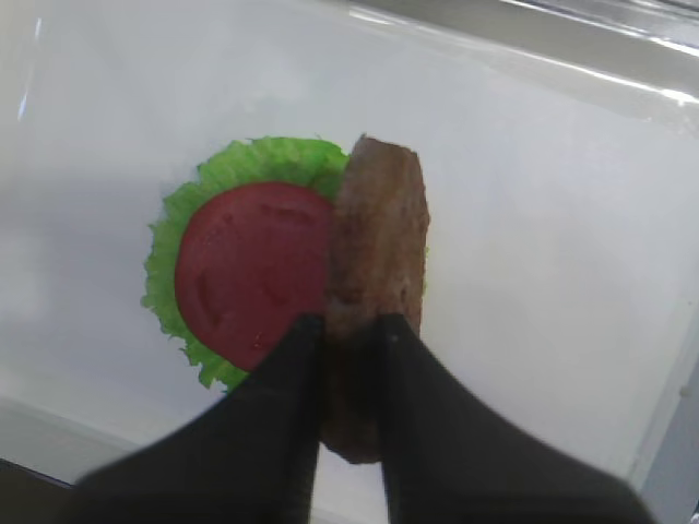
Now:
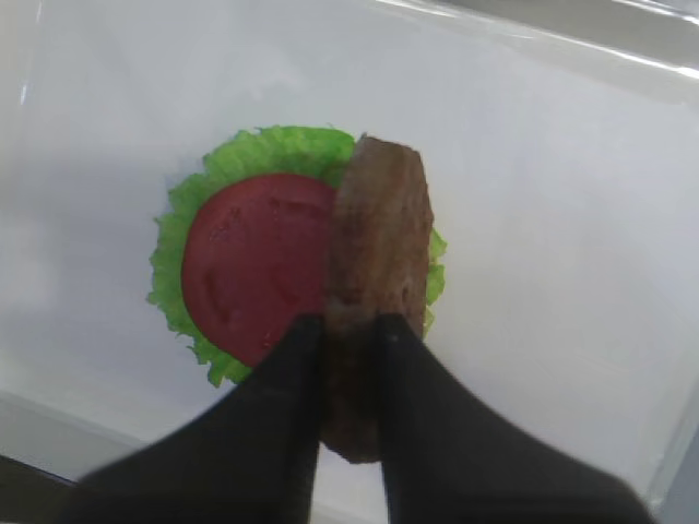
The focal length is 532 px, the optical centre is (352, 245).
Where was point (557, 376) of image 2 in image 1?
[535, 376]
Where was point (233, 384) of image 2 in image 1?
[225, 385]
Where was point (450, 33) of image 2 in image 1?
[431, 50]
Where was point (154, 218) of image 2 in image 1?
[148, 225]
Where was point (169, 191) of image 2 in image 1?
[164, 199]
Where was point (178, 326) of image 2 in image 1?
[171, 329]
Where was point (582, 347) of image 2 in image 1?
[559, 348]
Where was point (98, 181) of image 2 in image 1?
[95, 189]
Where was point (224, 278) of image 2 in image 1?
[216, 282]
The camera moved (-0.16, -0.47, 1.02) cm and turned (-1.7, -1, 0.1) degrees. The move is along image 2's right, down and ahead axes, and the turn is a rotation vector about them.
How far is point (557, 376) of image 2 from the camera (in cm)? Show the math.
Match in image 1: (535, 376)
Lens distortion: small
Corrected for the turn = (535, 376) rotated by (1.7, 1, -0.1) degrees = (544, 360)
Shift in y = 360 − 376 = -16 px
Pixels from centre = 360 − 245 = 115 px
Depth = (focal length × move down − pixels from centre × move ahead) ÷ shift = (532 × (-0.47) − 115 × 1.02) ÷ (-16) = (-250.04 − 117.3) ÷ (-16) = -367.34 ÷ (-16) = 23.0 cm
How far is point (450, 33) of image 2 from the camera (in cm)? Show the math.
Match in image 1: (431, 50)
Lens distortion: small
Corrected for the turn = (431, 50) rotated by (1.7, 1, -0.1) degrees = (441, 31)
Shift in x = 441 − 450 = -9 px, too small to triangulate
Estimated depth ≈ 21.3 cm
